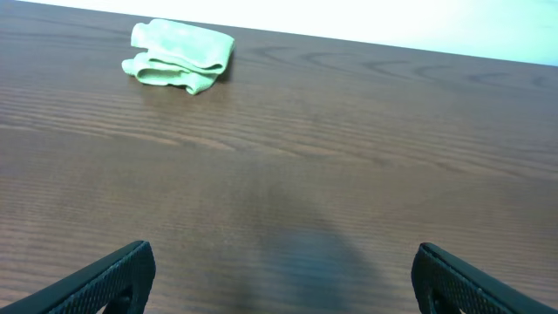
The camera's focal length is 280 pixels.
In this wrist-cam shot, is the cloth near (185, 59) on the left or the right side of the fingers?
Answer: Left
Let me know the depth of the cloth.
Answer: 37.2 cm
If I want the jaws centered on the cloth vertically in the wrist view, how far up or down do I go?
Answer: 2.4 cm up
